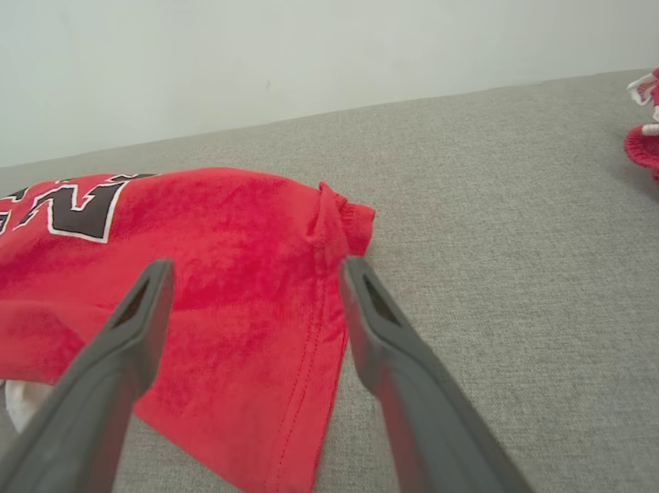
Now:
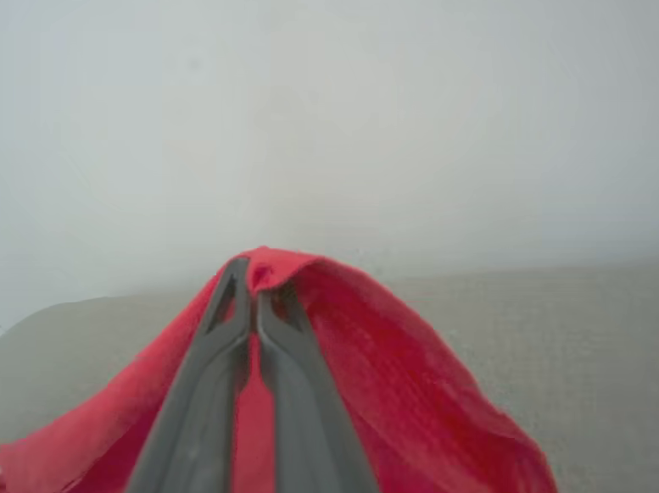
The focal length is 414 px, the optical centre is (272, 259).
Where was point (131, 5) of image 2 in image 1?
out of view
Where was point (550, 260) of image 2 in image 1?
[386, 99]
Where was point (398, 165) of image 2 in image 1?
[262, 4]
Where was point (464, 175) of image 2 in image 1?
[317, 16]
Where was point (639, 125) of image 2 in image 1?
out of view
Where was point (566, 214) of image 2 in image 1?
[396, 54]
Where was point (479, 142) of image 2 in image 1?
out of view
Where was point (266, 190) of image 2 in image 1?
[139, 31]
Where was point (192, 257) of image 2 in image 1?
[65, 115]
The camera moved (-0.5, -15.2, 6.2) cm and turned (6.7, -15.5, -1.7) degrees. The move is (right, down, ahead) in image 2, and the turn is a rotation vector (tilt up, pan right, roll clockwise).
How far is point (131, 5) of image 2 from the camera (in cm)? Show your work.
Same point in image 1: out of view, so can't triangulate
Estimated depth ≈ 49.6 cm
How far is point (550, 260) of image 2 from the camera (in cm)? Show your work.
Same point in image 1: (386, 99)
Lens distortion: small
Corrected for the turn = (386, 99) rotated by (-6.7, 15.5, 1.7) degrees = (517, 142)
Shift in y = 142 - 260 = -118 px
Pixels from centre = 142 - 259 = -117 px
Depth = (focal length · move down - pixels from centre · move ahead) / shift = (414 · (-15.2) - (-117) · 6.2) / (-118) = (-6292.8 - (-725.4)) / (-118) = -5567.4 / (-118) = 47.2 cm
